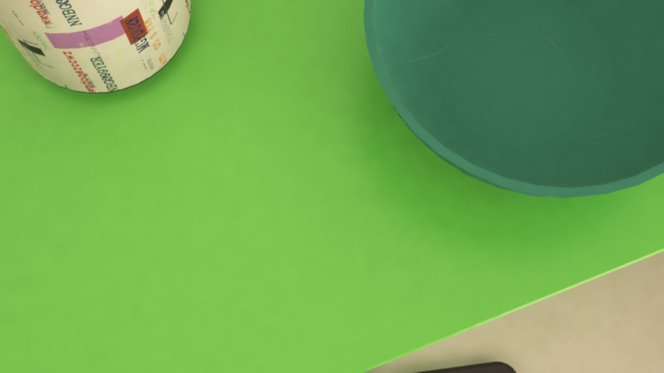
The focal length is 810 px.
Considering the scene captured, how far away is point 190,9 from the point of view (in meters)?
0.310

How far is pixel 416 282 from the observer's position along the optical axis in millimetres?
278

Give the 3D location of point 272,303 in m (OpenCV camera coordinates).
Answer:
(-0.020, 0.040, 0.276)

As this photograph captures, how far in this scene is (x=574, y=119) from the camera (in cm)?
29.4

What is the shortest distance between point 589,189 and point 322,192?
3.62 inches

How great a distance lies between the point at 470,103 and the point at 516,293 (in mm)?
71

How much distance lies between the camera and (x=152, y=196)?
0.941 feet

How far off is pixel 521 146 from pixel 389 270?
0.066 m

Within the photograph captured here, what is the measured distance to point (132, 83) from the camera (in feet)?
0.963

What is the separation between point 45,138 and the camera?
11.54 inches

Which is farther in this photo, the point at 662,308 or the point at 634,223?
the point at 662,308

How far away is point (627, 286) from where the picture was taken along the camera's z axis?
39.5 cm

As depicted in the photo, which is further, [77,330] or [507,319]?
[507,319]

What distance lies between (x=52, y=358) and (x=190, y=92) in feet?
0.346

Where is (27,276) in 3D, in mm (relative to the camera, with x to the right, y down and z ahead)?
(-105, 31, 277)

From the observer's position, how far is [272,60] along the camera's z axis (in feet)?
0.998

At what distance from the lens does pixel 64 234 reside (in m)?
0.282

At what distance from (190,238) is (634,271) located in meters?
0.231

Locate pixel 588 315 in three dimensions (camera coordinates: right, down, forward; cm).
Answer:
(12.4, 6.3, 39.1)

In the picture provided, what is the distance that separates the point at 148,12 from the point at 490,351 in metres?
0.227
